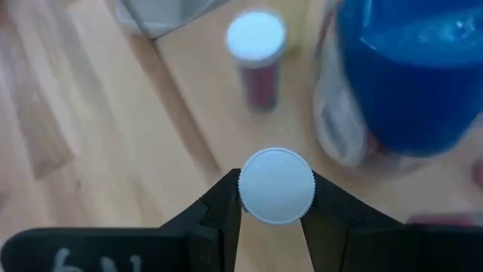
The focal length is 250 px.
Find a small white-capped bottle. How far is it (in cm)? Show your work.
Position in the image: (275, 185)
Edge pixels: (238, 186), (315, 186)
Size in the image = 315 − 238 = 77 px
True size ≈ 2.5 cm
Distance from the camera = focal length × true size / size in the image = 250 × 2.5 / 77 = 8.1 cm
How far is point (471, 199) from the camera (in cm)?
13.2
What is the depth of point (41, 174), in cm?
21.6
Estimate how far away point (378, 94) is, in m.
0.077
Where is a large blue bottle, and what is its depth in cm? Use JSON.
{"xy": [408, 75], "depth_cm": 6.8}
